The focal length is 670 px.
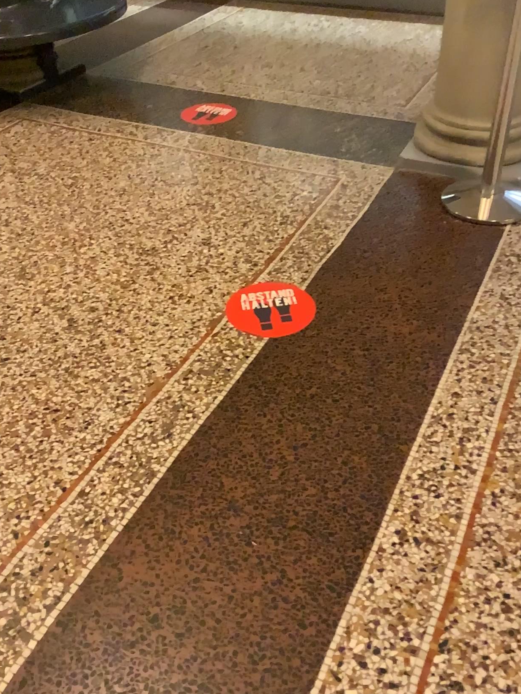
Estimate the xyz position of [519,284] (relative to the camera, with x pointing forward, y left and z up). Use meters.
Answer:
(2.25, -0.88, 0.21)

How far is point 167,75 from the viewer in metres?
4.07

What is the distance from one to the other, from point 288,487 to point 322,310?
72 centimetres

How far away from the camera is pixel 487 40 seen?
8.27ft

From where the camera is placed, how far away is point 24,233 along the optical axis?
2630 millimetres

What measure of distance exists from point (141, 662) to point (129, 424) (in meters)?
0.65

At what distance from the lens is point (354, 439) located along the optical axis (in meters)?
1.76

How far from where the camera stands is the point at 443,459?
1703mm

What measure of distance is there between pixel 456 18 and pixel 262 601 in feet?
7.55

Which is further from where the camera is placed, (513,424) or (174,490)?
(513,424)

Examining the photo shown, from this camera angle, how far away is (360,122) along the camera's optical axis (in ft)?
11.1

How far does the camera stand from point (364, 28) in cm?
479

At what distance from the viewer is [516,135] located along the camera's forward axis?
3040 mm

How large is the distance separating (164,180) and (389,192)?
3.22ft

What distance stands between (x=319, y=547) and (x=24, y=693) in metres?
0.65

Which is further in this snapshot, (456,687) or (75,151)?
(75,151)

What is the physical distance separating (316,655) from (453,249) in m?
1.58

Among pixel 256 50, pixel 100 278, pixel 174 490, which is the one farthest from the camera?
pixel 256 50

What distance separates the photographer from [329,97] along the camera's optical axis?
369 centimetres

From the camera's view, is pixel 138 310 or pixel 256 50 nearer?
pixel 138 310

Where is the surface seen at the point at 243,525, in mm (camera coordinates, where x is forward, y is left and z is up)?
(1576, 39, -414)

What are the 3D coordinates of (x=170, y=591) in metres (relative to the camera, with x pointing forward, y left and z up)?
(1.46, 0.19, -0.52)

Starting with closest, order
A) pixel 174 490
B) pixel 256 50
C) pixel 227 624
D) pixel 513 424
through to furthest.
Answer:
pixel 227 624 → pixel 174 490 → pixel 513 424 → pixel 256 50
